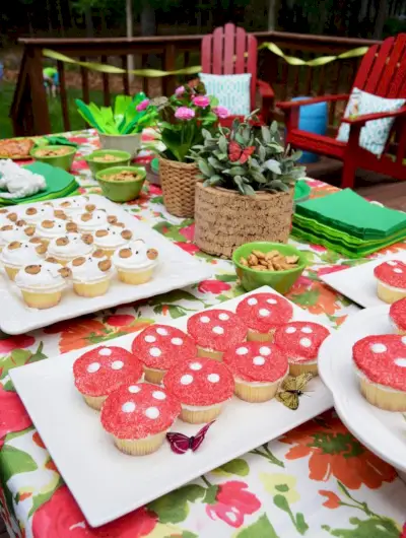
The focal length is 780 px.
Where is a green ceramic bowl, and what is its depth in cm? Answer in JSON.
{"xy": [268, 276], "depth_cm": 102.0}
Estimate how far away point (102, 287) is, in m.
0.995
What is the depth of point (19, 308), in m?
0.968
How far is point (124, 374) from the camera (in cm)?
83.0
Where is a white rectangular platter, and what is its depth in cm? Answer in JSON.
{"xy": [159, 469], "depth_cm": 76.4}
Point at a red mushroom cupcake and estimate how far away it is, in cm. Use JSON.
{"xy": [139, 417], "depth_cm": 77.3}
